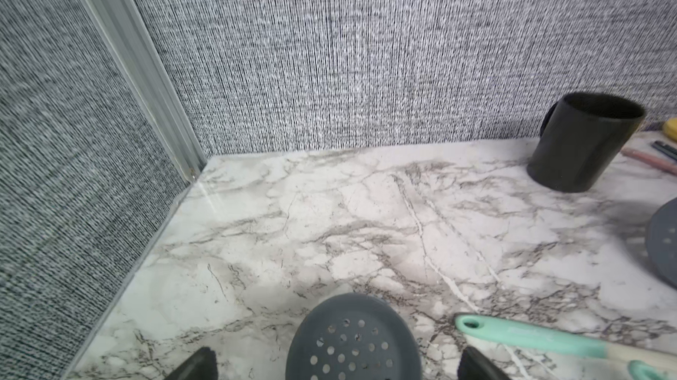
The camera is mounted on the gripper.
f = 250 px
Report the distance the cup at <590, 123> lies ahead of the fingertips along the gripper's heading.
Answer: 9.1 inches in the pointing direction.
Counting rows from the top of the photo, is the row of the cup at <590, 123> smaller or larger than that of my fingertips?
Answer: The row number is smaller for the cup at <590, 123>.
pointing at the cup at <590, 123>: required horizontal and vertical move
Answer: 11.4 inches to the right and 2.0 inches up should do it.
